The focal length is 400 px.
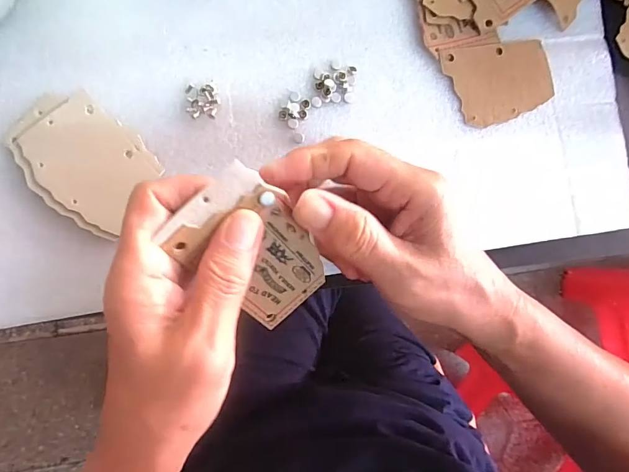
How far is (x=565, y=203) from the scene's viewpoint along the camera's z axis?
0.28 metres

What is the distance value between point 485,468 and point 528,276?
0.87 metres

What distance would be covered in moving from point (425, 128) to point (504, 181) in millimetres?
68

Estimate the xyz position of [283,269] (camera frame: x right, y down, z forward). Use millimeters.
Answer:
(-16, 17, 208)

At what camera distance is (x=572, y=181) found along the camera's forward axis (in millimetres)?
284

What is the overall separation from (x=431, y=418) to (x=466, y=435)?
0.04 m

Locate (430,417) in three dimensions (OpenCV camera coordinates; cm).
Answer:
(10.7, 16.7, 37.0)

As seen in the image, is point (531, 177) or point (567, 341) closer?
point (567, 341)

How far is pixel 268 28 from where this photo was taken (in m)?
0.27

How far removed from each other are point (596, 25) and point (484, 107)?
0.11 meters

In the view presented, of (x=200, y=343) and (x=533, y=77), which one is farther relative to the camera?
(x=533, y=77)

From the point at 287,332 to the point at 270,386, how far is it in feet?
0.18

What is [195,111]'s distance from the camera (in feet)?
0.85

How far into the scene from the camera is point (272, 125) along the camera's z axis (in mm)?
267

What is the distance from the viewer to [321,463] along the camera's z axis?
290 millimetres

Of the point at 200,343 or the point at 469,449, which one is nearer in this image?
the point at 200,343

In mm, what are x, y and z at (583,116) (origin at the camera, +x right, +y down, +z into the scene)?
(194, -86, 290)

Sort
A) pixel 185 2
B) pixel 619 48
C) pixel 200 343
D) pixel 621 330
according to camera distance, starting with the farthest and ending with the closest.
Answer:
1. pixel 621 330
2. pixel 619 48
3. pixel 185 2
4. pixel 200 343

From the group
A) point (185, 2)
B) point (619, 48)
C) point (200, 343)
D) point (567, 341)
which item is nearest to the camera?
point (200, 343)

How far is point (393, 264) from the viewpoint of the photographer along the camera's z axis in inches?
7.14

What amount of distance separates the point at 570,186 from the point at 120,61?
317 mm

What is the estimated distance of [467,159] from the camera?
281 millimetres

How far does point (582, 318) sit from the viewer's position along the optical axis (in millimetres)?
989
